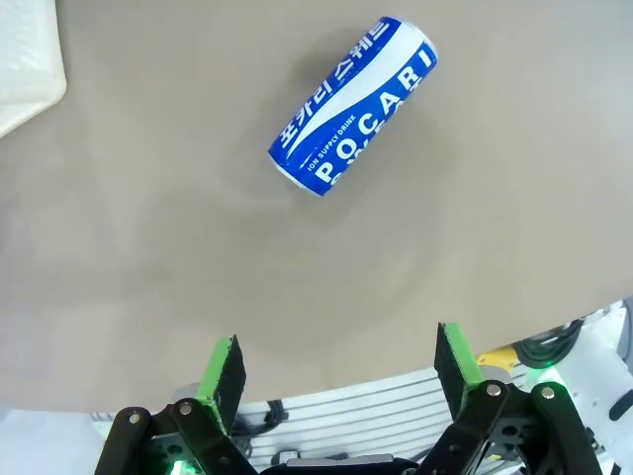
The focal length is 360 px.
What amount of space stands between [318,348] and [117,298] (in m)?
0.207

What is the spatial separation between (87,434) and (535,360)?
882mm

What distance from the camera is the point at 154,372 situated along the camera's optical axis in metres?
0.347

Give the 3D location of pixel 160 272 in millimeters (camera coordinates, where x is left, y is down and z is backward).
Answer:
(144, 27, -307)

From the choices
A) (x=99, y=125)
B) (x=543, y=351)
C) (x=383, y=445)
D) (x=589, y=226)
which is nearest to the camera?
(x=99, y=125)

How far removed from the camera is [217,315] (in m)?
0.323

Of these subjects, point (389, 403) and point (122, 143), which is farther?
point (389, 403)

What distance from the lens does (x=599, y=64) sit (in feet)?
0.801

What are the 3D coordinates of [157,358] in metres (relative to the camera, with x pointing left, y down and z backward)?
(0.169, 0.122, -0.341)

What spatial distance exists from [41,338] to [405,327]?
423 millimetres

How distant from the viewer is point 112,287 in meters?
0.311

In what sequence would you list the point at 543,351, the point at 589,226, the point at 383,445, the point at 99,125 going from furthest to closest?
the point at 383,445
the point at 543,351
the point at 589,226
the point at 99,125

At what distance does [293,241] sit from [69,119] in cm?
23.5

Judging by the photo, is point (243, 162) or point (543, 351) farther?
point (543, 351)

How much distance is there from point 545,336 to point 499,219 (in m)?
0.338

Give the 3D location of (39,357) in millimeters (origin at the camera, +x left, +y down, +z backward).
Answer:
(357, 147, -343)

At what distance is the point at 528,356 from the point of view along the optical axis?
1.602ft

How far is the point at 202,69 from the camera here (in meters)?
0.249

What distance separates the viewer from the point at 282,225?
0.295 m

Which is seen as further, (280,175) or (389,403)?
(389,403)

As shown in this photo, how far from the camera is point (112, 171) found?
10.75 inches

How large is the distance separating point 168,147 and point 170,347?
7.81 inches

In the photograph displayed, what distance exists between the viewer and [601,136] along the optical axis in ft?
0.885
